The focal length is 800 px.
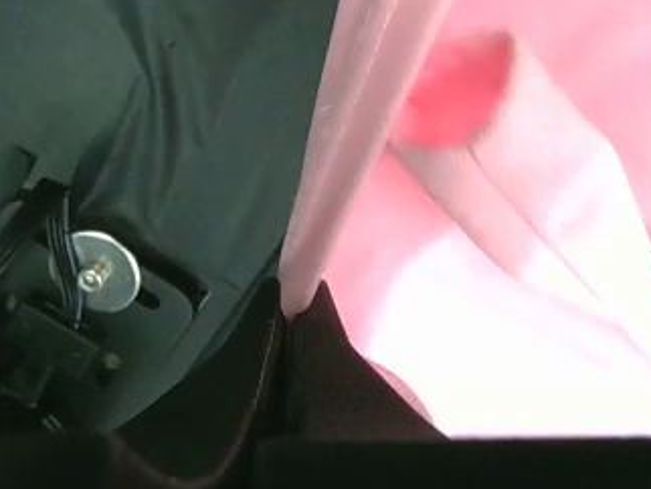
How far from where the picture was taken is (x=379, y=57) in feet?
0.41

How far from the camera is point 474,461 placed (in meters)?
0.03

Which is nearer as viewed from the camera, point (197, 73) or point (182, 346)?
point (197, 73)

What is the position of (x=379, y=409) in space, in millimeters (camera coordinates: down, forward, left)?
(18, 87, -6)

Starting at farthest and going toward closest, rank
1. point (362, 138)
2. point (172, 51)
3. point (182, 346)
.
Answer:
point (182, 346) → point (172, 51) → point (362, 138)

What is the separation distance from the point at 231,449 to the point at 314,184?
0.07m

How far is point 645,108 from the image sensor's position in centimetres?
20.4

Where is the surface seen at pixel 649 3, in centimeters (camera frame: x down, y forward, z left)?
(-5.9, 19.1, -8.0)

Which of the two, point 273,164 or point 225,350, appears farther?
point 273,164

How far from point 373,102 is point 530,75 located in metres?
0.08

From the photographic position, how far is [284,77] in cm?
22.2

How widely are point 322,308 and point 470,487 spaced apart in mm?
94

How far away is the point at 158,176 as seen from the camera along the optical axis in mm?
242

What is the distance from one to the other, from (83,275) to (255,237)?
0.193 feet

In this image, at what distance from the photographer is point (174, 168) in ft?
0.79

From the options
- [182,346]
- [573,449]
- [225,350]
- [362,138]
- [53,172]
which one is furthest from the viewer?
[182,346]

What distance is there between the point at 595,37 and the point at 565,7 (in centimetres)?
1.1

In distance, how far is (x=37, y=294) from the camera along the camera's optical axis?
26.5cm

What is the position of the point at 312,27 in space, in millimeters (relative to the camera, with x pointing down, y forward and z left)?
(-59, 213, 4)

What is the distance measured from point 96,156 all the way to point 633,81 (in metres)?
0.15

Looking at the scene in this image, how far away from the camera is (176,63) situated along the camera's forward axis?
22.3 cm

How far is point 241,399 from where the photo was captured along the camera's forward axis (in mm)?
90

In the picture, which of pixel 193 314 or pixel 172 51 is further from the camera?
pixel 193 314
